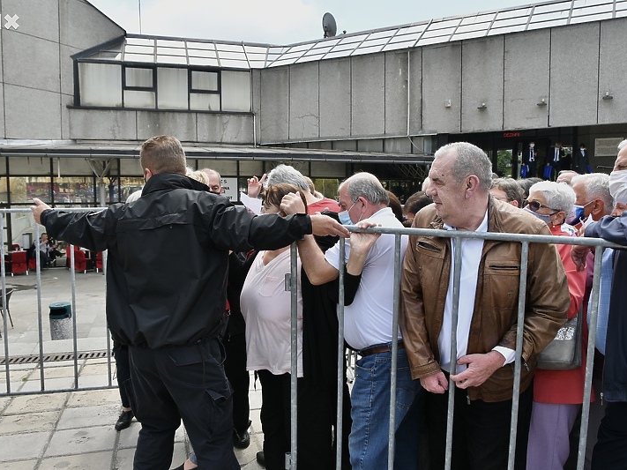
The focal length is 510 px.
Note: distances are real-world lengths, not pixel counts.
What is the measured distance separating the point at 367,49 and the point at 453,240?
68.3 feet

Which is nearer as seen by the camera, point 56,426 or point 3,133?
point 56,426

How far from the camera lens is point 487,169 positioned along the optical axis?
2439 millimetres

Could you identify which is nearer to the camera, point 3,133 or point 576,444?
point 576,444

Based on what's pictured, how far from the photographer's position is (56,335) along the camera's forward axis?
7269 mm

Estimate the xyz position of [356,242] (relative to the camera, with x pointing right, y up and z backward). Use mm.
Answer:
(220, -40, -2578)

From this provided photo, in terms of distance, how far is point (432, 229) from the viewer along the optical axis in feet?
8.07

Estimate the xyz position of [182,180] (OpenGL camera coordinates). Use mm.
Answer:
(-707, 296, -2747)

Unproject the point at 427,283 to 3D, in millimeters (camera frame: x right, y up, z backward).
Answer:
(554, -236, -2466)

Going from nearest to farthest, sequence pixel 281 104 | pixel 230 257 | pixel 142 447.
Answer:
pixel 142 447
pixel 230 257
pixel 281 104

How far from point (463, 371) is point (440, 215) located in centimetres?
74

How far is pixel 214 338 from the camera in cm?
278

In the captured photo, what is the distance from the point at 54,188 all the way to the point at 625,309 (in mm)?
19848

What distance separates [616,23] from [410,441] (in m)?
18.6

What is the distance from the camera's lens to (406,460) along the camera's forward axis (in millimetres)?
2787

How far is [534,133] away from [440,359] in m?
18.5

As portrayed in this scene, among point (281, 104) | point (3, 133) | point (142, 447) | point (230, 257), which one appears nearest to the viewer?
point (142, 447)

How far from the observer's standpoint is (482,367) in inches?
90.5

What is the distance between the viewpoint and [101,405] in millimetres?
4361

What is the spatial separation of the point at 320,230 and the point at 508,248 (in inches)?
35.5

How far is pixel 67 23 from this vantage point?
20.4 metres

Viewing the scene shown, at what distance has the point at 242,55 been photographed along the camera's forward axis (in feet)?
79.2

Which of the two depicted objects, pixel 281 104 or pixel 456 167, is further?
pixel 281 104
